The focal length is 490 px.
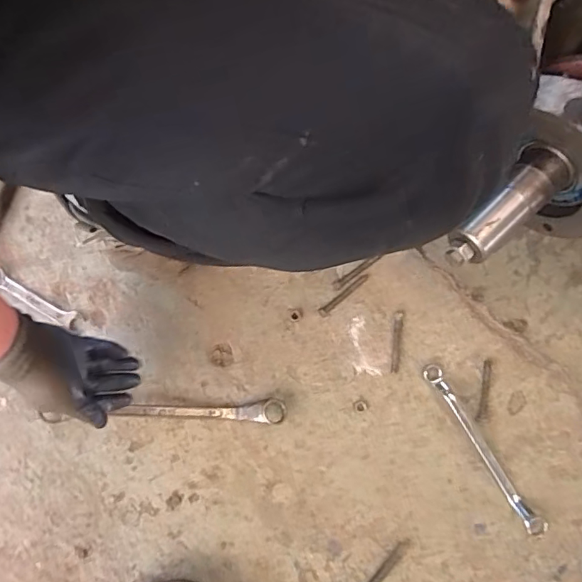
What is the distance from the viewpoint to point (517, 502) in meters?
0.65

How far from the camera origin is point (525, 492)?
0.66 m

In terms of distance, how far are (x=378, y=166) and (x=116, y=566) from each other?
24.04 inches

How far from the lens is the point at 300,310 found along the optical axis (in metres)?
0.70

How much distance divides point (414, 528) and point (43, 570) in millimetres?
480

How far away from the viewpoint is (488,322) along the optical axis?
70.7cm

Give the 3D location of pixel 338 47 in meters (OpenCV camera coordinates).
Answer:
(0.024, -0.127, 0.262)

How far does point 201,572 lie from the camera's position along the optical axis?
0.62m

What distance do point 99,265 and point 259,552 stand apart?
1.473 ft

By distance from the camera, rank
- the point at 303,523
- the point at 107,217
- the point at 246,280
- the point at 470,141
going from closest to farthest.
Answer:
the point at 470,141 → the point at 107,217 → the point at 303,523 → the point at 246,280

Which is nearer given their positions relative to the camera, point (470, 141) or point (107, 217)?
point (470, 141)

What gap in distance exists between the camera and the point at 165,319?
0.70 meters

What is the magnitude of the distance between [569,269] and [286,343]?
1.397 ft

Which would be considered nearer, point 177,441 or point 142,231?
point 142,231

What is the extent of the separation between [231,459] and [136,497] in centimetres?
13.2

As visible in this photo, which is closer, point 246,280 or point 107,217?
point 107,217

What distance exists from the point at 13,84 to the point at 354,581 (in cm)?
65.1

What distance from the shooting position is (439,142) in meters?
0.27

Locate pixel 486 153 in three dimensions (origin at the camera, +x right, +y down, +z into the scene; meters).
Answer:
(0.108, -0.075, 0.279)

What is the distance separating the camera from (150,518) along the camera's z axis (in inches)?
24.98

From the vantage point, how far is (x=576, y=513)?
656 mm

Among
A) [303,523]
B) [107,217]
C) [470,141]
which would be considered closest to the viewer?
[470,141]

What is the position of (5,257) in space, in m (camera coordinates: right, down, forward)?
(-0.412, -0.048, 0.702)
